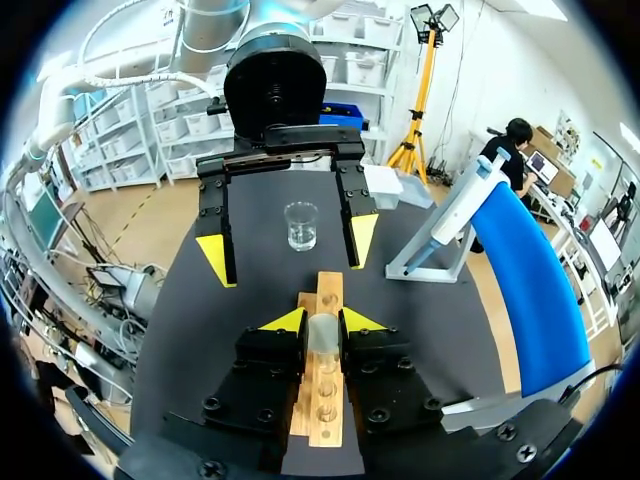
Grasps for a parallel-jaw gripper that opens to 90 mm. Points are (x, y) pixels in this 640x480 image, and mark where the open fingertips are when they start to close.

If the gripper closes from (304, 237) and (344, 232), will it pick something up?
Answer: No

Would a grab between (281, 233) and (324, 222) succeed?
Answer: Yes

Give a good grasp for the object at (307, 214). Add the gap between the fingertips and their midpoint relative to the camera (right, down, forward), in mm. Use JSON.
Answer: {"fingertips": [[280, 225], [322, 223]], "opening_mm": 84, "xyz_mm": [-44, -17, 419]}

